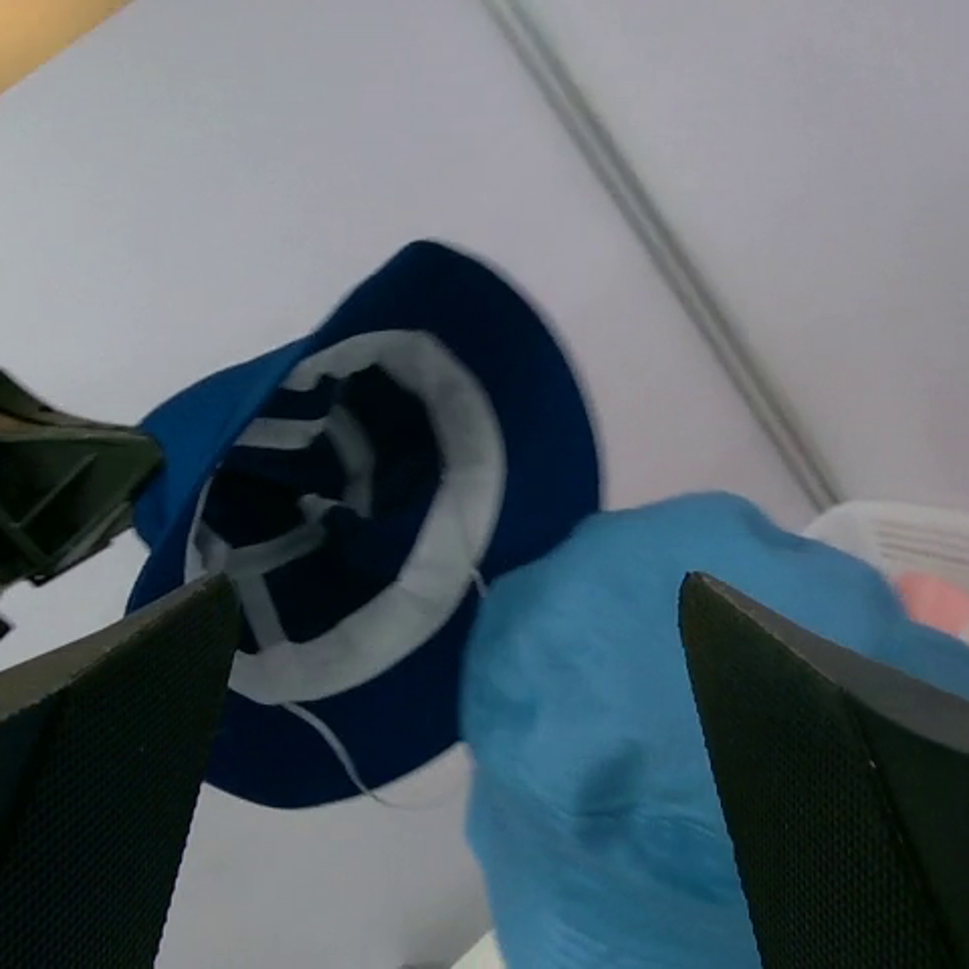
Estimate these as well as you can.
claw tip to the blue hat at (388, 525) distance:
21.5cm
